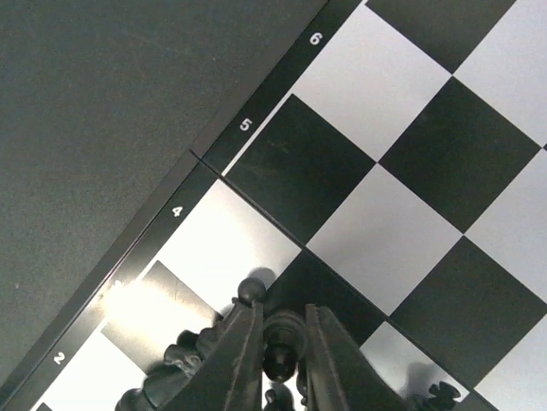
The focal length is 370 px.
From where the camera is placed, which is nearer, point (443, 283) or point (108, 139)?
point (443, 283)

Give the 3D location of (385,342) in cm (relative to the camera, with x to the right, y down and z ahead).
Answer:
(3.3, 4.0, 10.8)

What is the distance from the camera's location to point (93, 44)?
0.128 metres

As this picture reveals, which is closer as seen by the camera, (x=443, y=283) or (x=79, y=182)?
(x=443, y=283)

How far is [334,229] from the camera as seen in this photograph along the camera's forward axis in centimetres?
10.8

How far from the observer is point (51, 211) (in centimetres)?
13.4

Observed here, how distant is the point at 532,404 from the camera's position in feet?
0.343

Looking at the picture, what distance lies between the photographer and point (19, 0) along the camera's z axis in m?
0.130

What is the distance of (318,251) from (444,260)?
0.036 meters

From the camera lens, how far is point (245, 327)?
0.256 feet

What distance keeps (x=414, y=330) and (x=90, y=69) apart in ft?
0.448

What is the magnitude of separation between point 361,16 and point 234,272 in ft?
0.271

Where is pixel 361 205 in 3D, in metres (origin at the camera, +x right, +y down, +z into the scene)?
(0.025, 0.000, 0.106)

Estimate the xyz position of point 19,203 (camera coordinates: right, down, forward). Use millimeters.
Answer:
(-94, -1, 135)

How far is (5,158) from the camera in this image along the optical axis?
135mm

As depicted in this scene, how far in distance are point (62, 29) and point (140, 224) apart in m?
0.078

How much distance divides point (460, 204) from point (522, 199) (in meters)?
0.017

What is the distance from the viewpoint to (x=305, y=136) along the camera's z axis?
107 mm

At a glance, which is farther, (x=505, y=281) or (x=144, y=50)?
(x=144, y=50)

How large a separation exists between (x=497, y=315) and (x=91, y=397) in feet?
0.417

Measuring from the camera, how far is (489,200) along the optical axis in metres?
0.102
